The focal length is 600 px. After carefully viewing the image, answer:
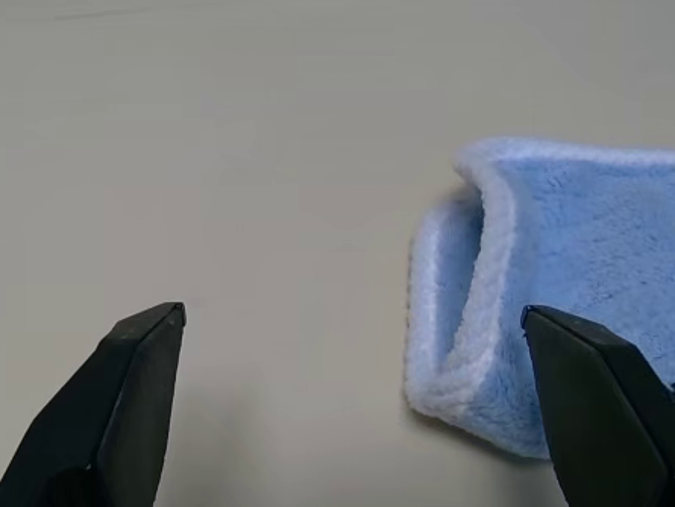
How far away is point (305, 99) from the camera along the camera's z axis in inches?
10.29

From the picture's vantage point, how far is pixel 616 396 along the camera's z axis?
8.7 centimetres

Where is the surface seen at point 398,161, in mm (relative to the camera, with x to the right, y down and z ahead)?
(22, -34, 222)

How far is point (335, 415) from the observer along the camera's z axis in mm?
146

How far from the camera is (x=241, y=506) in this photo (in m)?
0.131

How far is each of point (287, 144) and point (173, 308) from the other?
0.131m

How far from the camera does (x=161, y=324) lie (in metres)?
0.106

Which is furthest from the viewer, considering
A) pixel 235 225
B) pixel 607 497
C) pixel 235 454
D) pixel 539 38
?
pixel 539 38

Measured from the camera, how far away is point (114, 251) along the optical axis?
196 mm

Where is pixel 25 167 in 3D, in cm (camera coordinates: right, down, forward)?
(-12.9, -3.6, 23.8)

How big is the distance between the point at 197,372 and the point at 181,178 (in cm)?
9.2

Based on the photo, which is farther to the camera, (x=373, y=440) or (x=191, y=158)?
(x=191, y=158)

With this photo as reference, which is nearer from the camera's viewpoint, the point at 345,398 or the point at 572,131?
the point at 345,398

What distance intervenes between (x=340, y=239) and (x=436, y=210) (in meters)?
0.032

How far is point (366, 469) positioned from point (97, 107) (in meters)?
0.215

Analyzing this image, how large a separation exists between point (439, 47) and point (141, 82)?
0.473ft

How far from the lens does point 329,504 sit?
0.130 m

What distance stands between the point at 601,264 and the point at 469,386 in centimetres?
6.3

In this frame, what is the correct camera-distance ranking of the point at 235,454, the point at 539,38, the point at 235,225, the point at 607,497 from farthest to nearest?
the point at 539,38 > the point at 235,225 > the point at 235,454 > the point at 607,497

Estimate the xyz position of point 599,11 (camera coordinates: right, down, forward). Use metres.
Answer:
(0.129, -0.120, 0.304)

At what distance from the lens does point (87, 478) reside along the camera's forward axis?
0.072m

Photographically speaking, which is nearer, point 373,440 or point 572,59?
point 373,440

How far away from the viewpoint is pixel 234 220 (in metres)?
0.204
